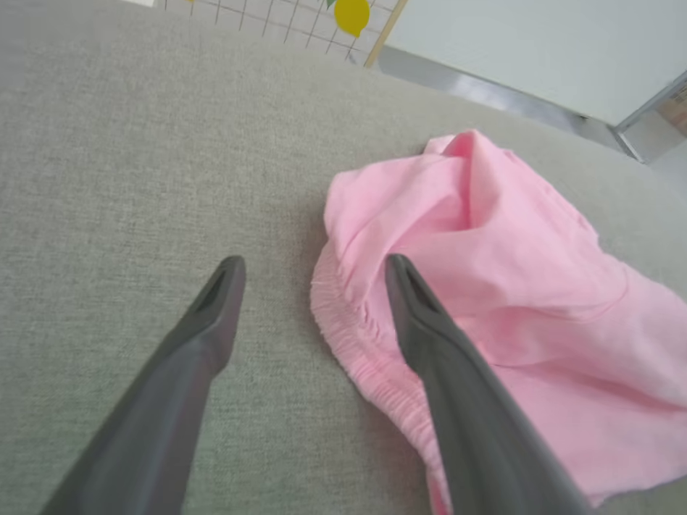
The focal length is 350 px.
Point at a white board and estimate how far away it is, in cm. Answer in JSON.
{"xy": [590, 50], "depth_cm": 102.7}
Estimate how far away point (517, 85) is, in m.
1.124
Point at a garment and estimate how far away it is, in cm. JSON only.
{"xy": [612, 365], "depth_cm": 15.0}
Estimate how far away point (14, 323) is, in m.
0.121
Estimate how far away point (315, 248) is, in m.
0.181
